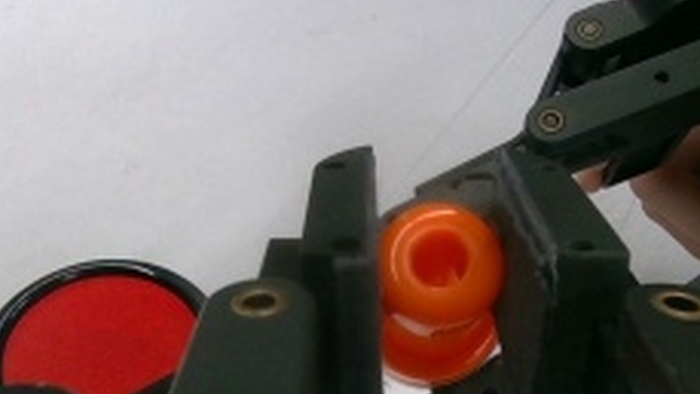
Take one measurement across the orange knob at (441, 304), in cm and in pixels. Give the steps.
Physical size ≈ 2.8 cm
Endpoints: (441, 203), (441, 383)
Size in pixels = 383 - 203 = 180 px
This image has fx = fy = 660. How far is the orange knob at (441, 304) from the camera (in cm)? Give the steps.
Depth = focal length · physical size / size in pixels = 660 · 2.8 / 180 = 10.3 cm
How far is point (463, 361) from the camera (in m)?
0.10
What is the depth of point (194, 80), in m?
0.29
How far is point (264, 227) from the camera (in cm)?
24.9
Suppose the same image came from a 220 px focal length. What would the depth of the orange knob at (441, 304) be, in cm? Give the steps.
Depth = focal length · physical size / size in pixels = 220 · 2.8 / 180 = 3.4 cm
